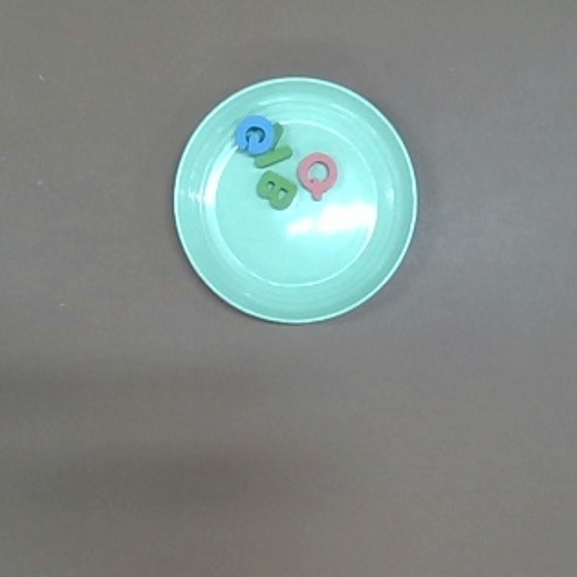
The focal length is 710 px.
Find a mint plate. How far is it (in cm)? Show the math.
Pixel: (354, 261)
Opposite edges: (294, 77), (294, 323)
Apparent span = 323 - 77 = 246 px
Physical span ≈ 20.0 cm
Distance = focal length × physical span / apparent span = 710 × 20.0 / 246 = 57.7 cm
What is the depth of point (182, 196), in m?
0.579
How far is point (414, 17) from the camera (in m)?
0.587
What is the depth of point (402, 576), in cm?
62.9
